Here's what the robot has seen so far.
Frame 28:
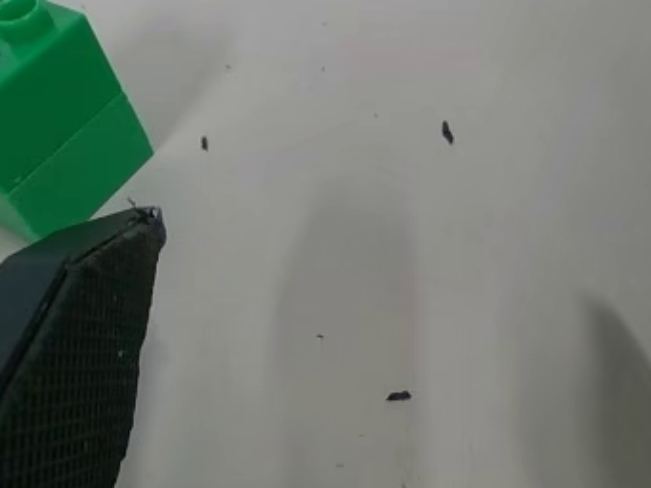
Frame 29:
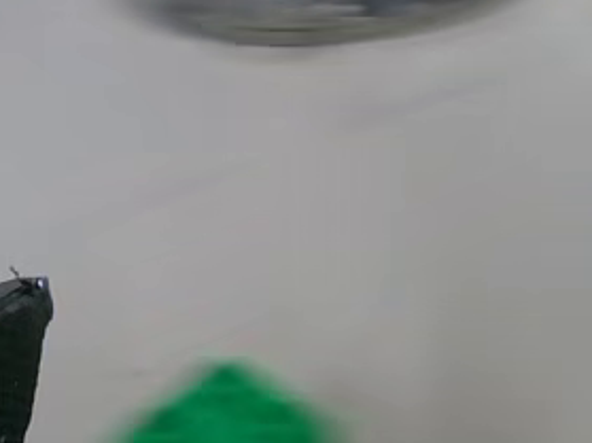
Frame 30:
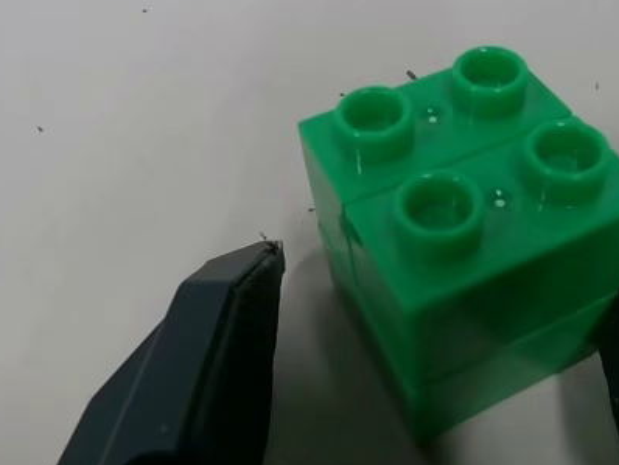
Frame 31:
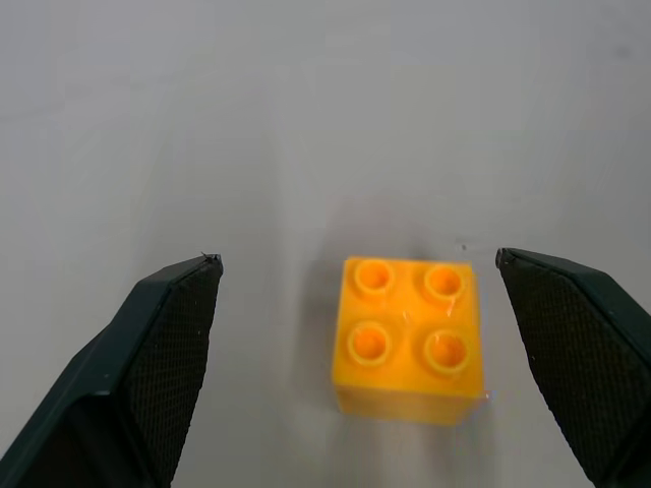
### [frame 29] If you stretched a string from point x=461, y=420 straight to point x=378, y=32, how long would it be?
My estimate is 23.5 centimeters.

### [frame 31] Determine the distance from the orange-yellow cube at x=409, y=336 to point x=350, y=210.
About 6.8 centimeters apart.

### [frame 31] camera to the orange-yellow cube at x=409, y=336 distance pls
Its depth is about 9.7 centimeters.

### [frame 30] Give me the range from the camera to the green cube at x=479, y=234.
Its depth is about 6.7 centimeters.

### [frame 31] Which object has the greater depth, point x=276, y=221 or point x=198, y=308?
point x=276, y=221

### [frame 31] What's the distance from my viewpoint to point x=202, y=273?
Point x=202, y=273 sits about 8.6 centimeters away.

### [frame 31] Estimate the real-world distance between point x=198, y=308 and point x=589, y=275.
That's roughly 7.6 centimeters.

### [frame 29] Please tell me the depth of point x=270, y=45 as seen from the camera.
About 37.8 centimeters from the camera.

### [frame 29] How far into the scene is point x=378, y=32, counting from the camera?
The camera is 37.5 centimeters from point x=378, y=32.

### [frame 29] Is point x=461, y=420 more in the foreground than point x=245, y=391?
No

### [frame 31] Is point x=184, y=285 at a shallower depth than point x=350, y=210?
Yes

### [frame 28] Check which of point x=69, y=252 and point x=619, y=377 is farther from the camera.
Farther: point x=619, y=377

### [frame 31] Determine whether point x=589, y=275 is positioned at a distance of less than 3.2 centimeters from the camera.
No

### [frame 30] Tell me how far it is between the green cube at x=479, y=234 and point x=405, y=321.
Just about 1.3 centimeters.

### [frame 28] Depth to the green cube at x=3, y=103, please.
About 12.5 centimeters.

